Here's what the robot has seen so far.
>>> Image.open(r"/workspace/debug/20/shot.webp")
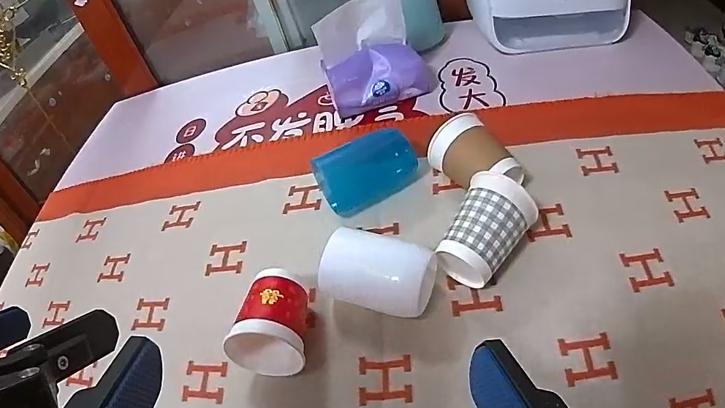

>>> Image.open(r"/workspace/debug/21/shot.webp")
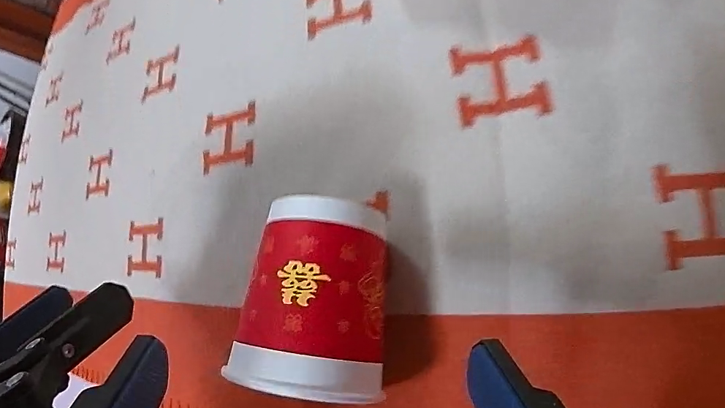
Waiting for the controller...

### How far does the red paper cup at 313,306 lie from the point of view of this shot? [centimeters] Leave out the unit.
16.9

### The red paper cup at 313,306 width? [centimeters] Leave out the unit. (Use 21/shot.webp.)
5.8

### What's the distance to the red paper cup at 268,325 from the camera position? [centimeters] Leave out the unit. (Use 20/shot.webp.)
36.1

